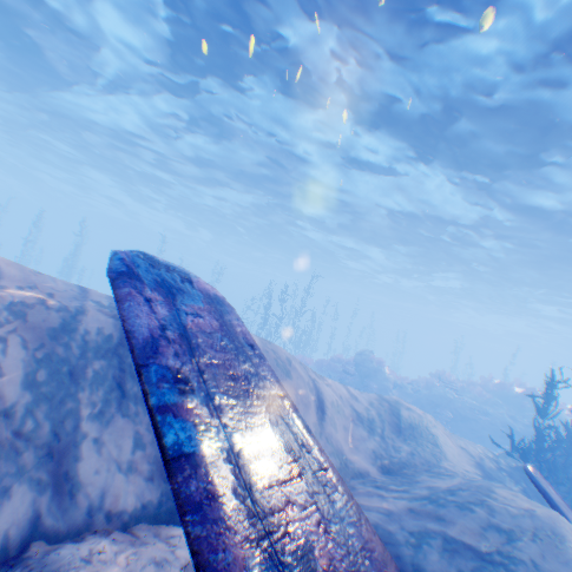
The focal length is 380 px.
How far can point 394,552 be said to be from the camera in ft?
14.6

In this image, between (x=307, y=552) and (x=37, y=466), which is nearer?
(x=307, y=552)

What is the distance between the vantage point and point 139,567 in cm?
341

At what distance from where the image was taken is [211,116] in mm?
19669

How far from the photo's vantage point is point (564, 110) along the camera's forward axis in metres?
12.0

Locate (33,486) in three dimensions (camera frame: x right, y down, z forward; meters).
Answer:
(-2.64, 2.11, 3.91)

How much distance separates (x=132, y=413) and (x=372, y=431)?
5.49 meters

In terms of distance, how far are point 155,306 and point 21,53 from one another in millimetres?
23030

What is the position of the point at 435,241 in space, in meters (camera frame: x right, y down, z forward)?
(10.96, -3.21, 27.52)

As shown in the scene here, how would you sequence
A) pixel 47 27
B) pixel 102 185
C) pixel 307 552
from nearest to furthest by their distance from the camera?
pixel 307 552
pixel 47 27
pixel 102 185

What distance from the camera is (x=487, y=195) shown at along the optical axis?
1871 centimetres

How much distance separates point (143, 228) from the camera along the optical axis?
2631 inches

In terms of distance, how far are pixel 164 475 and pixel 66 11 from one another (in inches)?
706

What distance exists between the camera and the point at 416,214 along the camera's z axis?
23725 millimetres

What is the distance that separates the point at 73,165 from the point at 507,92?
128 feet

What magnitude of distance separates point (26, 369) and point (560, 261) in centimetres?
2855

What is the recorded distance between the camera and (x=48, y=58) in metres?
19.1

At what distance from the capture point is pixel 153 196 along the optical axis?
134 feet

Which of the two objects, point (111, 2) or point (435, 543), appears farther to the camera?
point (111, 2)

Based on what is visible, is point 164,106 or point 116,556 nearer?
point 116,556

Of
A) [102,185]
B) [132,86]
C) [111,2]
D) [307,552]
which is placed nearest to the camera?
[307,552]

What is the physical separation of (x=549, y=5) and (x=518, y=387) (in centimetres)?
2200

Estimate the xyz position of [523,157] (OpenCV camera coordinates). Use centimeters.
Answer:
(939, -505, 1498)
